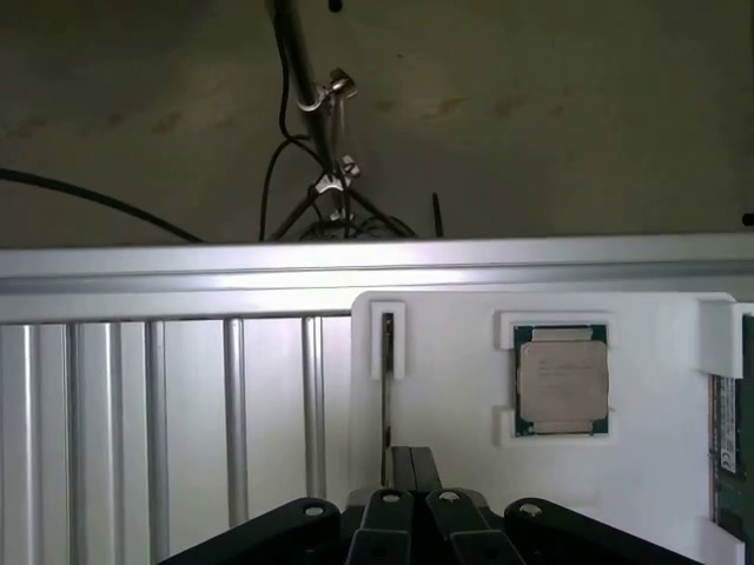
(1) teleop here, will the square silver processor chip at x=561, y=373 fit between the pads at 17 mm open?
Solution: No.
